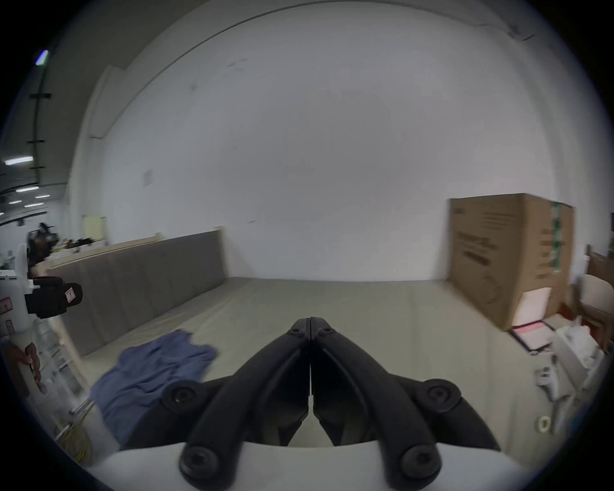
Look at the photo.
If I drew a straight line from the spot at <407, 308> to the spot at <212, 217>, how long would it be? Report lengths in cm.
Taking depth into account, the spot at <407, 308> and the spot at <212, 217> are 137.7 centimetres apart.
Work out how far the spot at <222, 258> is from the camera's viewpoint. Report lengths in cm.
The photo places the spot at <222, 258> at a depth of 122.1 centimetres.
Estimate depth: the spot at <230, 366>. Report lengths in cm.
Seen from the camera, the spot at <230, 366> lies at a depth of 42.7 centimetres.
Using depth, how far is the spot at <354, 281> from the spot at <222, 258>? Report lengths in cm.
The Euclidean distance from the spot at <354, 281> to the spot at <222, 258> measures 92.0 centimetres.
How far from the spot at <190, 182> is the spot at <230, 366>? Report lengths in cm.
The 3D distance between the spot at <230, 366> and the spot at <190, 182> comes to 141.3 centimetres.
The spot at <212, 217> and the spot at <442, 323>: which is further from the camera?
Of the spot at <212, 217> and the spot at <442, 323>, the more remote from the camera is the spot at <212, 217>.
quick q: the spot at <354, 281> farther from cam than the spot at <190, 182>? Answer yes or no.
No
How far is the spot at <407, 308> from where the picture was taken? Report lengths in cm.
In camera coordinates, the spot at <407, 308> has a depth of 68.5 centimetres.
